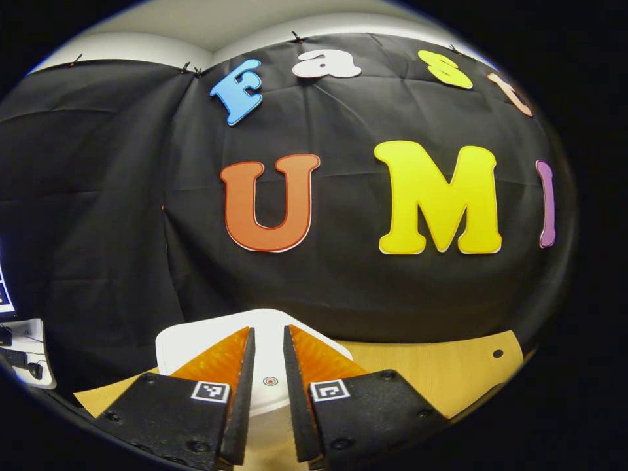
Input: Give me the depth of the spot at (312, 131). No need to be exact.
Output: The spot at (312, 131) is at a depth of 51 centimetres.
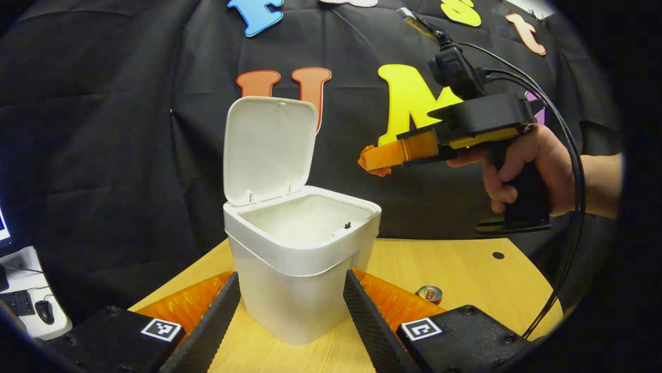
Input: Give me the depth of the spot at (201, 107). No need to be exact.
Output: The spot at (201, 107) is at a depth of 63 centimetres.
